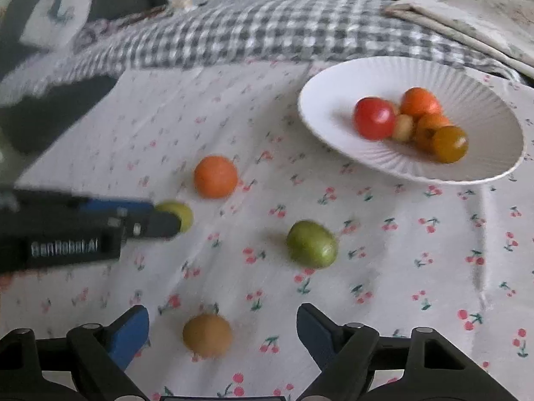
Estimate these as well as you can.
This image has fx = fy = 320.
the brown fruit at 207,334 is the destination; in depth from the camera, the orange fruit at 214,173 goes closer
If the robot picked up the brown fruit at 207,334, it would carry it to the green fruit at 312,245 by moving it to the right in the frame.
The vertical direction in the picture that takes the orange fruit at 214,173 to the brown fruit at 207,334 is down.
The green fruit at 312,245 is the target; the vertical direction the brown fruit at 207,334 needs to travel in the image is up.
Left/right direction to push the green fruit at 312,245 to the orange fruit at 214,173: left.
